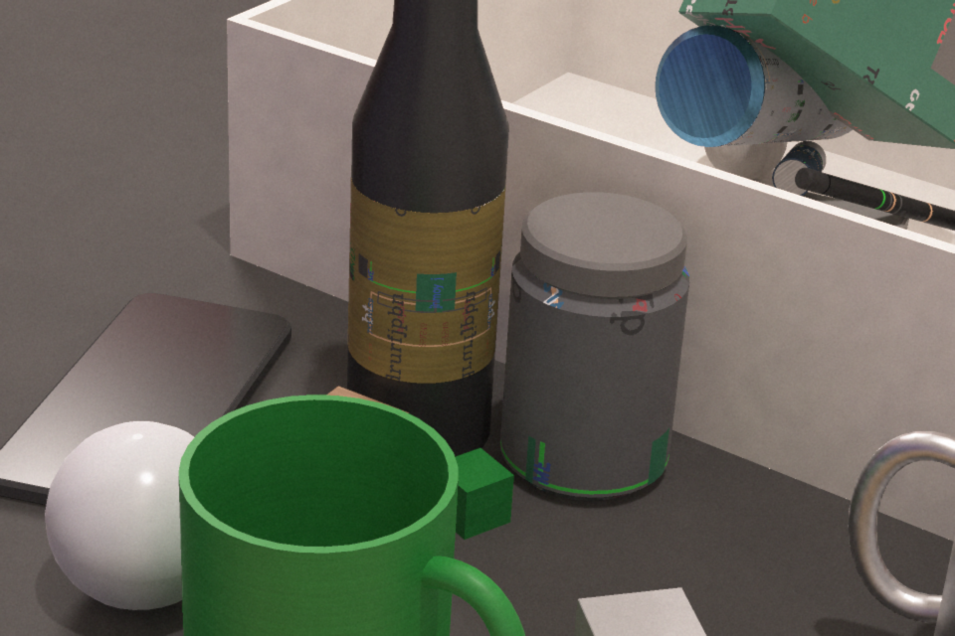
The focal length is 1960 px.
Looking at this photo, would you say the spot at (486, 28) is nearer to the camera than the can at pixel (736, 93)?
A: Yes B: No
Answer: B
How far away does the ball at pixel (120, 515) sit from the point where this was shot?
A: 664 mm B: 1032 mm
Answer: A
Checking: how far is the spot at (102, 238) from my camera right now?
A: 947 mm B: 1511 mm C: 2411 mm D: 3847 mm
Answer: A
